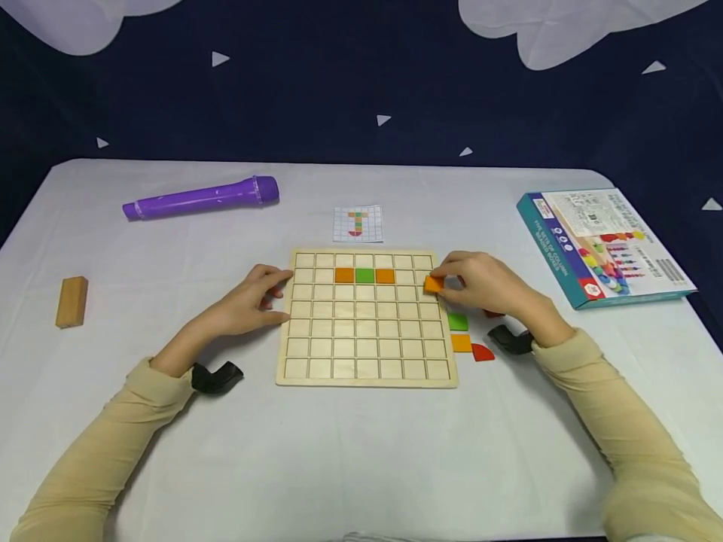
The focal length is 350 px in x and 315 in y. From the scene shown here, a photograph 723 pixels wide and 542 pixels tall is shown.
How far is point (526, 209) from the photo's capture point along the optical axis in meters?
0.59

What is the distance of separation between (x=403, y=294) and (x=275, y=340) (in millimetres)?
189

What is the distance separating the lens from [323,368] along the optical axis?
0.43 m

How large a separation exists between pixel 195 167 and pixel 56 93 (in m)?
0.20

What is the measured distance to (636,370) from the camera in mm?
472

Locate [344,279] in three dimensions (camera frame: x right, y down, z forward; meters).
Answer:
(-0.026, 0.013, 0.504)

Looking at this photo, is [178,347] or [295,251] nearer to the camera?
[178,347]

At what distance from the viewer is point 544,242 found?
0.56 metres

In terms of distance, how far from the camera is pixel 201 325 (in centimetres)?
37.7

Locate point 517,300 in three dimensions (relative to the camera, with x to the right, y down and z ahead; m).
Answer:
(0.171, 0.036, 0.396)

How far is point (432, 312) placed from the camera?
48.9 centimetres

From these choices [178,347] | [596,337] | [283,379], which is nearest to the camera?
[178,347]

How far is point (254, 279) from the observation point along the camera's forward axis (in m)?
0.45

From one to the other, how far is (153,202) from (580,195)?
2.243 feet

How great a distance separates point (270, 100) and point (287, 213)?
190 millimetres

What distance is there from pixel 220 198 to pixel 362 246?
23.5 centimetres

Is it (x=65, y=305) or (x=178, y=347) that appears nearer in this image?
(x=178, y=347)

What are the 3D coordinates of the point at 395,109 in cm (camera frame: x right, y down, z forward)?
(5.3, -28.9, 57.5)

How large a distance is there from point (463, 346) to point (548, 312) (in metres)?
0.12

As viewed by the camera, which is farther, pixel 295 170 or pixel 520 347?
pixel 295 170

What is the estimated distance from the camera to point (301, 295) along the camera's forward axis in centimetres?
48.9

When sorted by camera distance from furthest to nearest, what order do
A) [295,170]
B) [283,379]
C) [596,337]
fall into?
[295,170] > [596,337] > [283,379]

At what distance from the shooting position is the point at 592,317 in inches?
20.04
